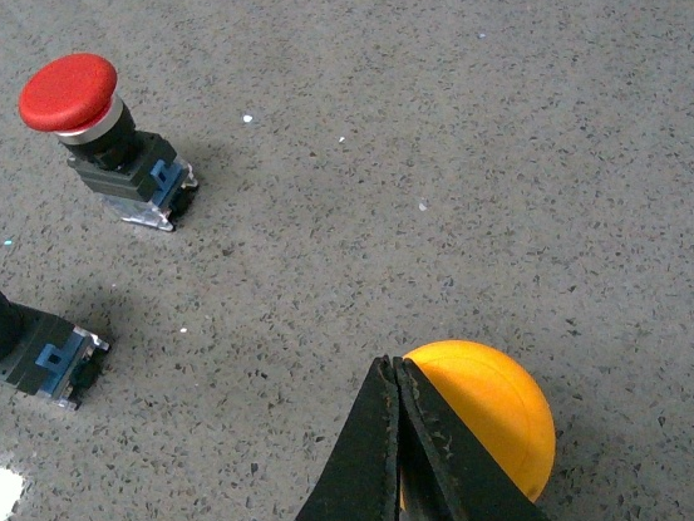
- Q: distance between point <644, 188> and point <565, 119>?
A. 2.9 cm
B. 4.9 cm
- B
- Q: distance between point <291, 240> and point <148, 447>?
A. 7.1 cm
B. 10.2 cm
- B
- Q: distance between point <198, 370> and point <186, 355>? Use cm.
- 0.9 cm.
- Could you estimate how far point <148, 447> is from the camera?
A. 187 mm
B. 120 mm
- A
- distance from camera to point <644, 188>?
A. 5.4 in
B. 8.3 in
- B
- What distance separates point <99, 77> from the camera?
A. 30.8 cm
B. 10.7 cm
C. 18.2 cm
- C
